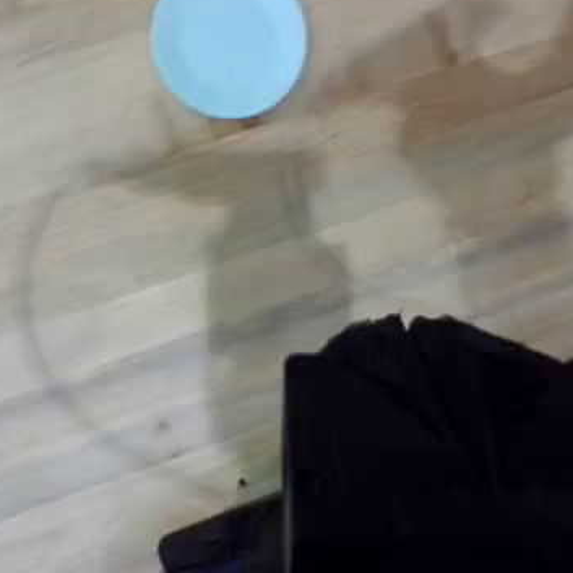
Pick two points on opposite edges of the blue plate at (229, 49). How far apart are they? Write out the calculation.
Real size: about 11.3 cm
Opposite edges: (153, 51), (305, 58)
Size in the image = sqrt((305 - 153)^2 + (58 - 51)^2) = 152 px
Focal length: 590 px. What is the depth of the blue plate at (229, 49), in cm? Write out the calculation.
Depth = focal length * real size / size in the image = 590 * 11.3 / 152 = 43.9 cm
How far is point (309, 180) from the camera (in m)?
0.467
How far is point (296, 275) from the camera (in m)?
0.475
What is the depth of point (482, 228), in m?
0.490
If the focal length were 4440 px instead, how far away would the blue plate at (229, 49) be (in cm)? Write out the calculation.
Depth = focal length * real size / size in the image = 4440 * 11.3 / 152 = 330.1 cm
